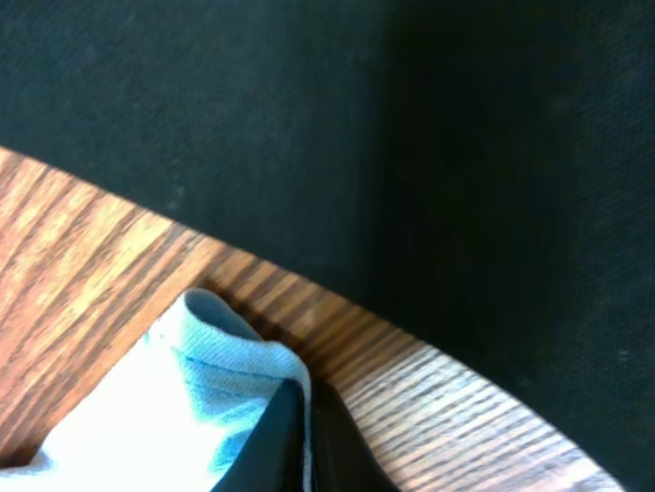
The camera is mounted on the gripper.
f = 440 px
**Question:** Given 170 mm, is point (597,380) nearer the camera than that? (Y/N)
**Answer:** Y

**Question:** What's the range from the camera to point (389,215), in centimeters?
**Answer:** roughly 7.4 cm

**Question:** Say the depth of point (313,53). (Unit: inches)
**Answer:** roughly 2.6 in

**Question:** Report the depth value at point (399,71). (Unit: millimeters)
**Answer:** roughly 65 mm

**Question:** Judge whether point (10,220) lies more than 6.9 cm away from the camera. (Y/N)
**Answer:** Y

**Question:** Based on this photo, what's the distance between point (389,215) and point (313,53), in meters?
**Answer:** roughly 0.028 m

